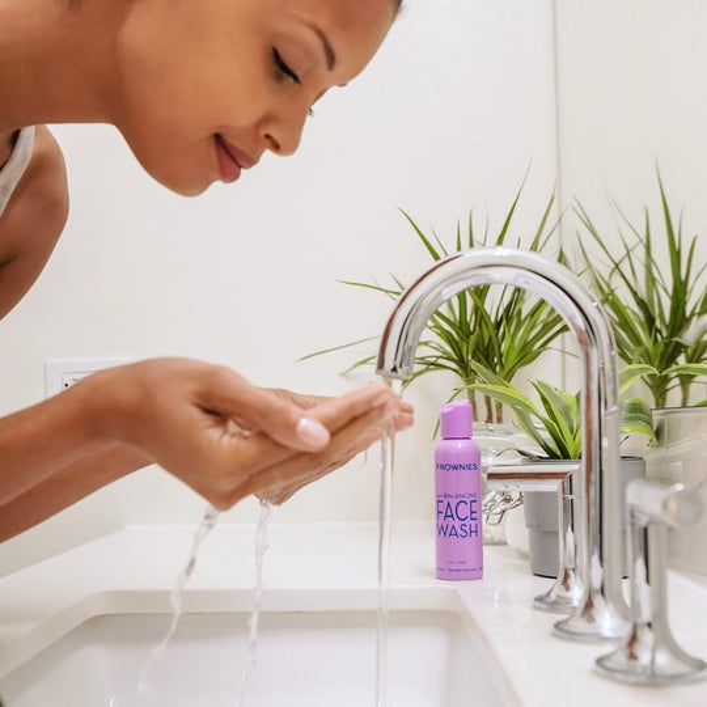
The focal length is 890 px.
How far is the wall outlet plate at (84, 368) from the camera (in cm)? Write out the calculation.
Endpoints: (44, 396), (129, 359)
Actual size ≈ 15.7 cm
Size in the image = √((129 - 44)² + (396 - 359)²) = 93 px
Depth = focal length · actual size / size in the image = 890 · 15.7 / 93 = 150.2 cm
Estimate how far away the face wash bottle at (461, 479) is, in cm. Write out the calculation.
Endpoints: (457, 400), (460, 580)
Actual size ≈ 19.1 cm
Size in the image = √((460 - 457)² + (580 - 400)²) = 180 px
Depth = focal length · actual size / size in the image = 890 · 19.1 / 180 = 94.4 cm
